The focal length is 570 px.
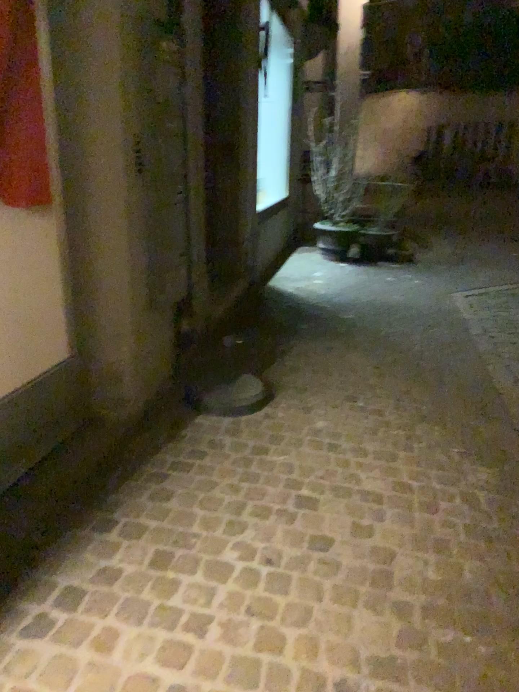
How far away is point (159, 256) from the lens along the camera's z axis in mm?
2793

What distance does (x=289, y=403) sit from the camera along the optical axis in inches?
120

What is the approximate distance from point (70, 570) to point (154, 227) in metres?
1.56

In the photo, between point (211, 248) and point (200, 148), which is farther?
point (211, 248)

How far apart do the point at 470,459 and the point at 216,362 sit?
5.08ft

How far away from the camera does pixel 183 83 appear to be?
8.52 ft

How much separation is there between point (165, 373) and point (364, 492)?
1.23 metres

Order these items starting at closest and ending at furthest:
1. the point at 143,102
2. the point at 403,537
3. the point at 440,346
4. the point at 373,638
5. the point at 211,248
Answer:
the point at 373,638 → the point at 403,537 → the point at 143,102 → the point at 440,346 → the point at 211,248

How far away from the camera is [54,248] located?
2621mm

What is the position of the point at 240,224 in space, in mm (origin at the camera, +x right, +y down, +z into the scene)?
(-154, -985, 4934)

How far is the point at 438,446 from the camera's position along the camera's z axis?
2.69 metres

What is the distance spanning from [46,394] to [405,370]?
7.18 feet

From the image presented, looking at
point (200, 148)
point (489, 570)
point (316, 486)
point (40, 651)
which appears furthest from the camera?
point (200, 148)

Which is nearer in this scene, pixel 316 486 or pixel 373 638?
pixel 373 638

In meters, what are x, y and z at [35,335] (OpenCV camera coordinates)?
(-1.08, -0.02, 2.76)

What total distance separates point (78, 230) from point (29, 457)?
978 millimetres

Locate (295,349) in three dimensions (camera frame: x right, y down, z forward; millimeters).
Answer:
(241, 69, 3807)

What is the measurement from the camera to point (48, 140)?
244 centimetres

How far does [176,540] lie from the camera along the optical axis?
6.46 feet

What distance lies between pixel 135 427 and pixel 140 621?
3.82 ft

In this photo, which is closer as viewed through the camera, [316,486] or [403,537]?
[403,537]

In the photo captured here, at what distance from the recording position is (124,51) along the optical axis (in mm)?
2258

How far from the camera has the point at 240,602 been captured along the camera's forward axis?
1.72 meters
